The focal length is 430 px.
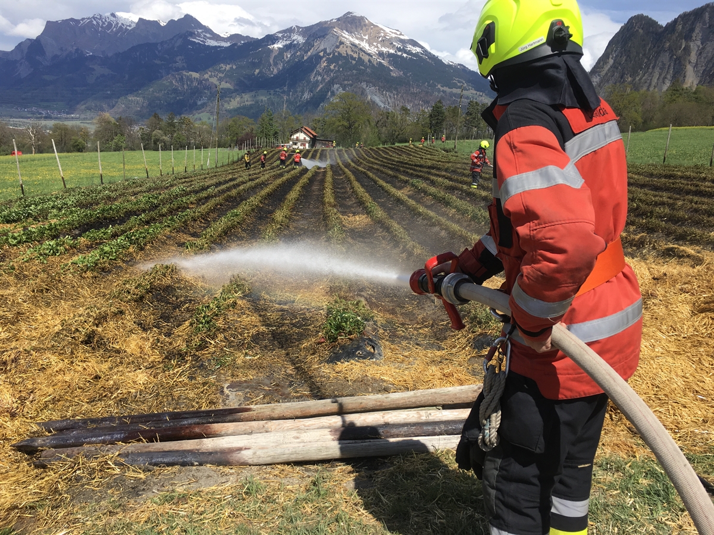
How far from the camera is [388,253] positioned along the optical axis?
12203 mm

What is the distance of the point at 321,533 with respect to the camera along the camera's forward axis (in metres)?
2.69

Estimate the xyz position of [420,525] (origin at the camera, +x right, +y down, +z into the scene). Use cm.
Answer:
(40, 163, 275)

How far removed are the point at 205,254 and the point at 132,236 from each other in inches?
68.0

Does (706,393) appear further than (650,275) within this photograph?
No

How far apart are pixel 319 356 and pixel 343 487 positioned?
2479 millimetres

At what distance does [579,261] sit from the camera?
145 centimetres

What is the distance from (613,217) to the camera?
1754mm

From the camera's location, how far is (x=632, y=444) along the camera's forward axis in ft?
11.6

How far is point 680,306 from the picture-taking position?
625 cm

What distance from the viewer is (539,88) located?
177cm

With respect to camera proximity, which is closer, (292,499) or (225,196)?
(292,499)

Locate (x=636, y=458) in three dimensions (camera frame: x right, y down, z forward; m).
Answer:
(2.17, 1.48, 3.37)

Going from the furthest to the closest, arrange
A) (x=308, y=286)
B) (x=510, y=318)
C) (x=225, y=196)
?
(x=225, y=196) > (x=308, y=286) > (x=510, y=318)

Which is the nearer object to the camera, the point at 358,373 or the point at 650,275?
the point at 358,373

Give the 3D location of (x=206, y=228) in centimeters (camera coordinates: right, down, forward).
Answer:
(-479, -124, 1384)

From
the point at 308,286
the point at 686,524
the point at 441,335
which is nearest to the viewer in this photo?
the point at 686,524

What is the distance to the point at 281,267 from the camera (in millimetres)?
10164

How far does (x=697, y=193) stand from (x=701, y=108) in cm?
7601

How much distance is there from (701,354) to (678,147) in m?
41.1

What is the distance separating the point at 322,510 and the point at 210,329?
374cm

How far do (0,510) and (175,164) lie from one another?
165ft

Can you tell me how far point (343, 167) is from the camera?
44.7 meters
